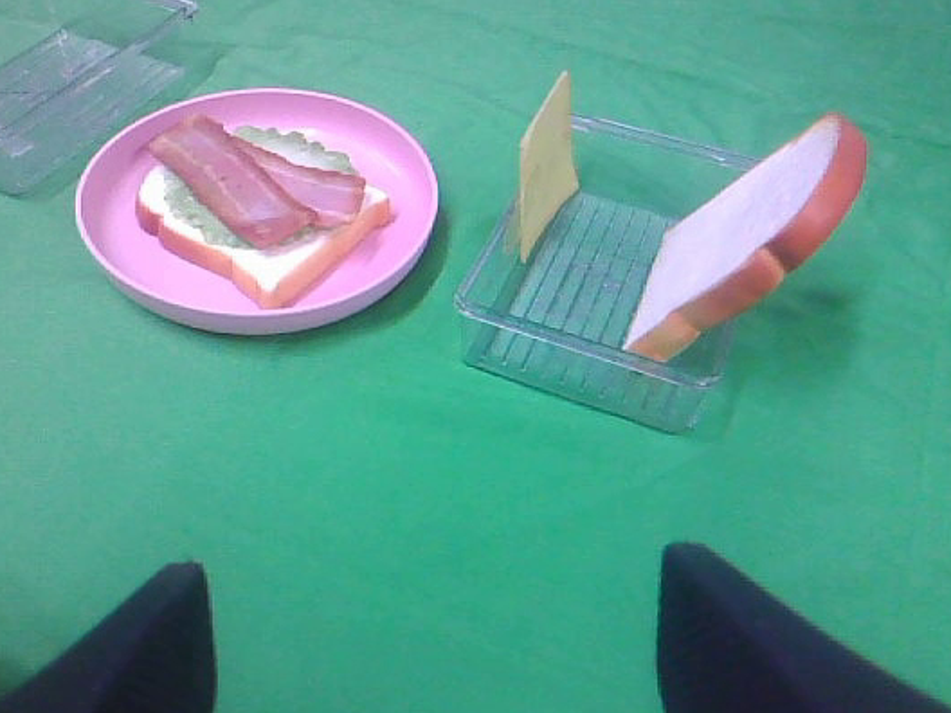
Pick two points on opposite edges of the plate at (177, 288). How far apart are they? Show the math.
Real size ~ 20.1 cm
Opposite edges: (76, 211), (436, 211)
Size in pixels = 436 - 76 = 360 px
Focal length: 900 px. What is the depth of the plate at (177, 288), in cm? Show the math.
Depth = focal length * real size / size in pixels = 900 * 20.1 / 360 = 50.2 cm
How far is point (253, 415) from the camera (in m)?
0.449
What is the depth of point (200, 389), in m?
0.457
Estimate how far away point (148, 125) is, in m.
0.564
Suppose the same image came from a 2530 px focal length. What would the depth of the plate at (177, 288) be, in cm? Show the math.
Depth = focal length * real size / size in pixels = 2530 * 20.1 / 360 = 141.3 cm
